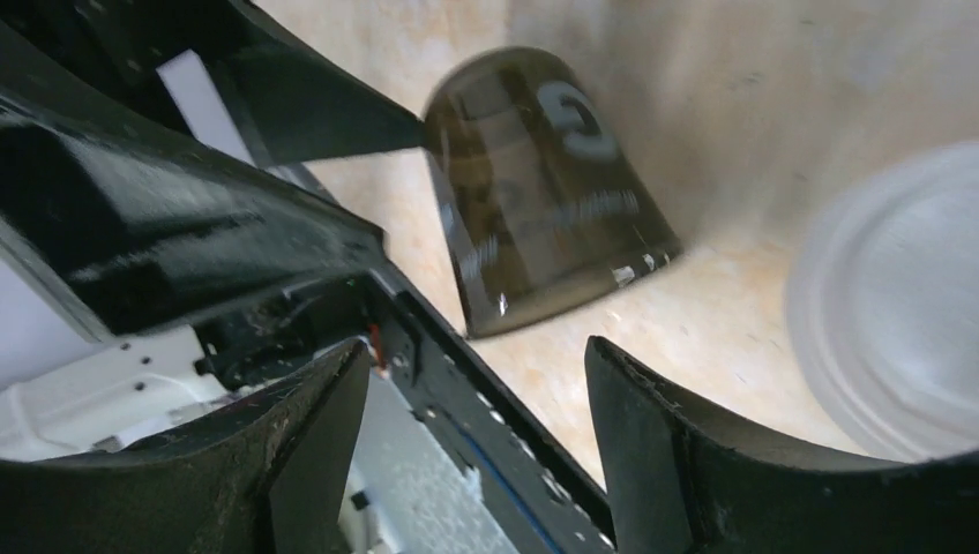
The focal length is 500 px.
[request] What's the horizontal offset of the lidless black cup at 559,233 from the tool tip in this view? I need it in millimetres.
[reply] Right 25 mm
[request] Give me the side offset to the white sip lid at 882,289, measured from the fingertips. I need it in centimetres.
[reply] Right 11.8 cm
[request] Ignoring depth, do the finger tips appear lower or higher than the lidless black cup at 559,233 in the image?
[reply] Lower
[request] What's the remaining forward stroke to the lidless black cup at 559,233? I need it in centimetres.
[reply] 2.8 cm
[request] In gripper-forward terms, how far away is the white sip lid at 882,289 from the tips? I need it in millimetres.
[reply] 10 mm
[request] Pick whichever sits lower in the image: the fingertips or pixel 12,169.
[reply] The fingertips
